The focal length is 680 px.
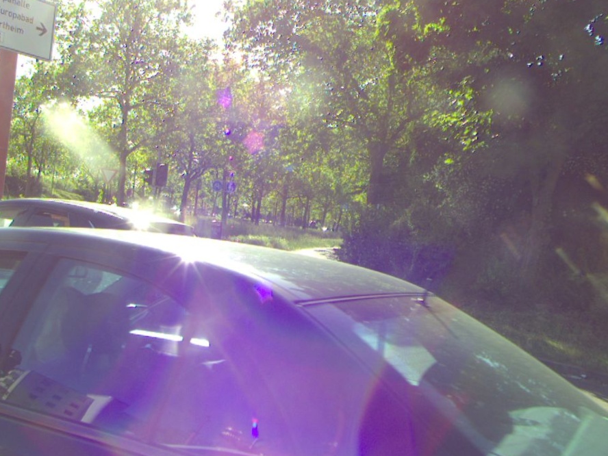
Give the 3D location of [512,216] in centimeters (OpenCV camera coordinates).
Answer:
(511, -27, 1744)

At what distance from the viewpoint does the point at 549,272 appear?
15.1 metres

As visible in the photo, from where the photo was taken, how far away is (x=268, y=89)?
29687 millimetres

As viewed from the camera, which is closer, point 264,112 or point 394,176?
point 264,112

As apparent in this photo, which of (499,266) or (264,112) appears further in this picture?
(264,112)

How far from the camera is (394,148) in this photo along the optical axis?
35841 millimetres

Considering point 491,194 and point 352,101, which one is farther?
point 352,101

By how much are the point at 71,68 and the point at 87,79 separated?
4.62 feet

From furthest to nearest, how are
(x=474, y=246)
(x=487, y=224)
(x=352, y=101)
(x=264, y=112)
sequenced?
(x=352, y=101)
(x=264, y=112)
(x=487, y=224)
(x=474, y=246)

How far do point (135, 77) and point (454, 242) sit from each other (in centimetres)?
2564

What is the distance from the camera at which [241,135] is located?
31717mm

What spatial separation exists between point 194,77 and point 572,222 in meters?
21.5

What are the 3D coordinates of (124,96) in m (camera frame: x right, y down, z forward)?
(-8.72, -6.11, 31.96)

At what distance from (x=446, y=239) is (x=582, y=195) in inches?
165

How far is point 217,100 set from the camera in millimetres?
35037

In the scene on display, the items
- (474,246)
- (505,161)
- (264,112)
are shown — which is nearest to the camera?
(505,161)

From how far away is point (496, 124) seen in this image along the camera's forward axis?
45.0ft

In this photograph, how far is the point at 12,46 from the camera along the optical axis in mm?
12626

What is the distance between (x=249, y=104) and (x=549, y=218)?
1794 cm

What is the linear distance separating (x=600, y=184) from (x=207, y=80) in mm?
23024

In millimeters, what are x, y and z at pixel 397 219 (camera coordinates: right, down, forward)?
(2535, -230, 19183)

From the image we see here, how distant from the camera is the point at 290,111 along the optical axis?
31.0 meters

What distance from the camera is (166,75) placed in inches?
1298
